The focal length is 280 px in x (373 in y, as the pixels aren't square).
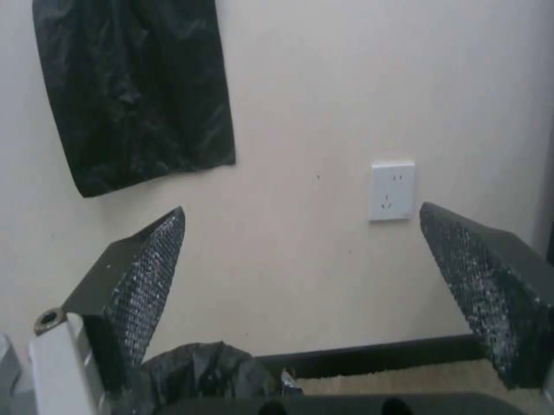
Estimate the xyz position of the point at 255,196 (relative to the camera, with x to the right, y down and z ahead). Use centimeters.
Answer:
(-4.7, -1.8, 57.8)

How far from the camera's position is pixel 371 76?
20.50 inches

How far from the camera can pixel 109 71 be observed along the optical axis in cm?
46.8

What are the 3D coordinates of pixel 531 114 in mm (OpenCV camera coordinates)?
(507, -140, 554)

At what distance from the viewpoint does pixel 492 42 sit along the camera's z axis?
1.680ft

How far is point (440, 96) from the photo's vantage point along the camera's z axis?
0.532 metres

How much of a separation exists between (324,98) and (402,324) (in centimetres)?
45.7

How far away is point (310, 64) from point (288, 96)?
2.33 inches

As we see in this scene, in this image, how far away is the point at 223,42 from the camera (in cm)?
49.3

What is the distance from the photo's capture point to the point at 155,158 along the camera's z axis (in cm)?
53.8

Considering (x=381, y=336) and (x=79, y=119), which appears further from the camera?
(x=381, y=336)

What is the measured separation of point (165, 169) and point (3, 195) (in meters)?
0.331

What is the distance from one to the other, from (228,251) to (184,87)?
26.6 centimetres

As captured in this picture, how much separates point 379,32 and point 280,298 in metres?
0.457

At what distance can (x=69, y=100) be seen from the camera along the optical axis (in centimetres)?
44.6

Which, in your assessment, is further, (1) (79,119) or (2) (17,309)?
(2) (17,309)

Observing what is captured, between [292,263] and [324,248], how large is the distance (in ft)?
0.242

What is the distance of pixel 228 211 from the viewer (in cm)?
58.6

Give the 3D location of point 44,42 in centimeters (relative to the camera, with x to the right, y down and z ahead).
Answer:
(-35.8, -19.0, 42.2)

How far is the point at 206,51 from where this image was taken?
1.603ft
